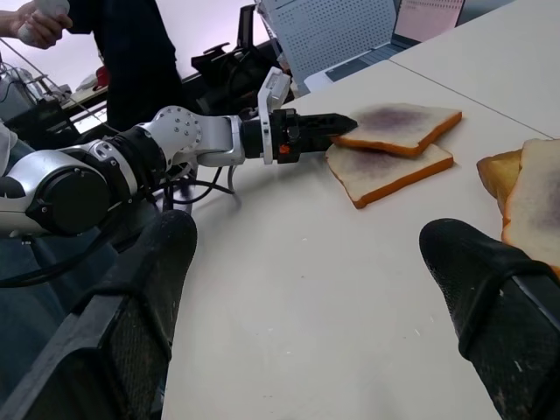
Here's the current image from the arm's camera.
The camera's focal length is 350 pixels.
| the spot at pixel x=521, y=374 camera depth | 6.3 cm |
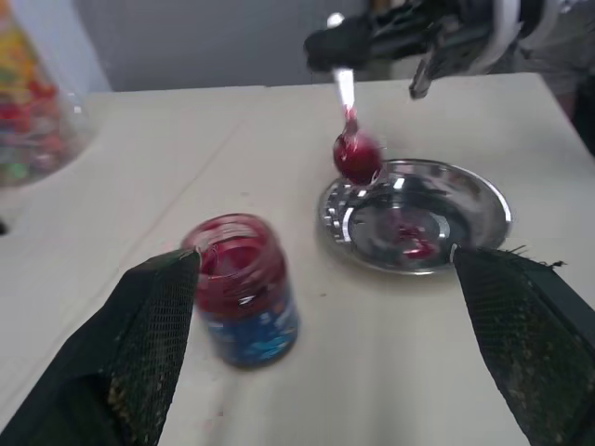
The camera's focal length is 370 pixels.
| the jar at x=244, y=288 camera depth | 17.9 cm |
